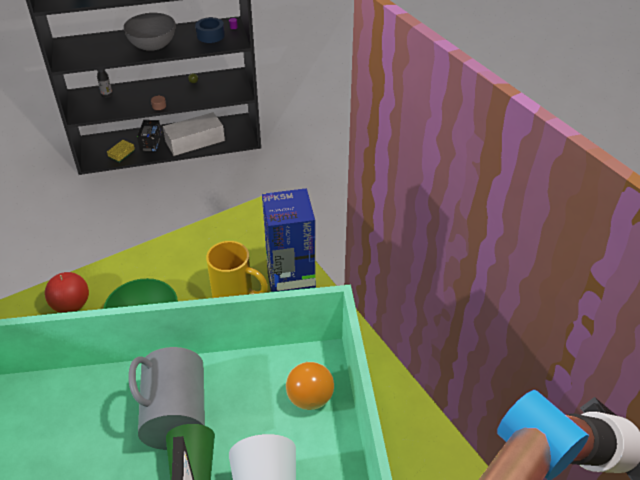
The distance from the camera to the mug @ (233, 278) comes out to 118.9 cm.
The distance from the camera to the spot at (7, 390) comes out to 112.3 cm.
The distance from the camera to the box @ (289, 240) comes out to 113.7 cm.
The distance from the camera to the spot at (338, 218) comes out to 274.3 cm.
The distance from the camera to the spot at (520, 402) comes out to 68.3 cm.
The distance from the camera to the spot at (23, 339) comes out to 109.2 cm.
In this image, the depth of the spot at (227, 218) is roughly 139.8 cm.
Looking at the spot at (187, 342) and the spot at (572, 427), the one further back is the spot at (187, 342).
